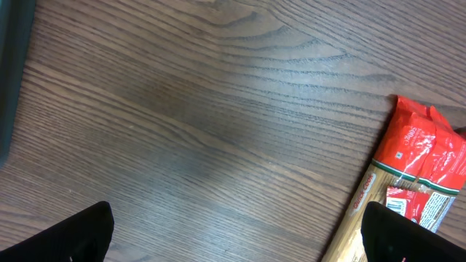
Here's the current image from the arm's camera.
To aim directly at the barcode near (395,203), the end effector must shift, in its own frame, down.
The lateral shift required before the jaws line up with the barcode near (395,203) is 14.8 cm right.
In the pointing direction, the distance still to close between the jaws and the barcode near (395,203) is 9.3 cm.
